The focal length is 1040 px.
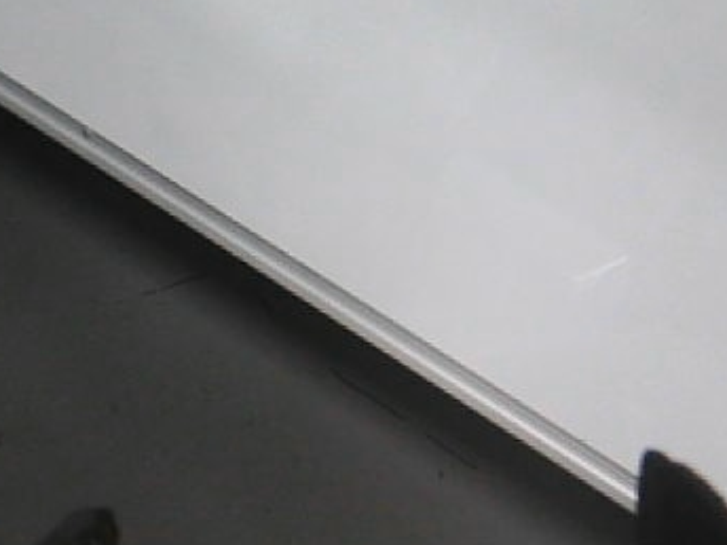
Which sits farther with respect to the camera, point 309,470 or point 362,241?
point 309,470

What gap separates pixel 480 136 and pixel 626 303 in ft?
0.306

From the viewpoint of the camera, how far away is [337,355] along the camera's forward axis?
1.247m

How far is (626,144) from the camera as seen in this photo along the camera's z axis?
41.0 centimetres

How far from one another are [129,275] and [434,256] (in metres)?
0.875

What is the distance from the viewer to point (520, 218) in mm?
446

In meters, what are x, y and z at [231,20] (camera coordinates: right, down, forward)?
(-0.060, -0.115, 0.478)

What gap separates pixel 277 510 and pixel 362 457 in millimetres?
113

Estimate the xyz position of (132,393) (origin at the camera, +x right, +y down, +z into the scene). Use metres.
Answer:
(-0.272, 0.143, 1.224)

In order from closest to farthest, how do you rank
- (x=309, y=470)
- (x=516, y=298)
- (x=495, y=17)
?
(x=495, y=17) → (x=516, y=298) → (x=309, y=470)

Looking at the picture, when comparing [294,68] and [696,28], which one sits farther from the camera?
[294,68]

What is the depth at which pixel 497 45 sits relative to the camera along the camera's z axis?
421 mm

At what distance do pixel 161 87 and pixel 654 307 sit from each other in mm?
256

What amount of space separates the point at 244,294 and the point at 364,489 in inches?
11.11

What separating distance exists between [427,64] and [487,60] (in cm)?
2.7

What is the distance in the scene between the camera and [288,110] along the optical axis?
1.580 ft

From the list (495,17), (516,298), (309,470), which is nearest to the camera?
(495,17)

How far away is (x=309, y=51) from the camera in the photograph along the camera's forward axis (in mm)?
464

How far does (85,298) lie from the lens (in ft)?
4.182

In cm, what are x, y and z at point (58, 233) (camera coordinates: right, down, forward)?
(-38.3, -4.9, 131.1)

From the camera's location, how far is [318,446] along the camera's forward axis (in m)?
1.201

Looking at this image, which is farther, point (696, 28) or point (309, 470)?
point (309, 470)

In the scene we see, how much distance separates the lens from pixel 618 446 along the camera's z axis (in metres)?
0.466
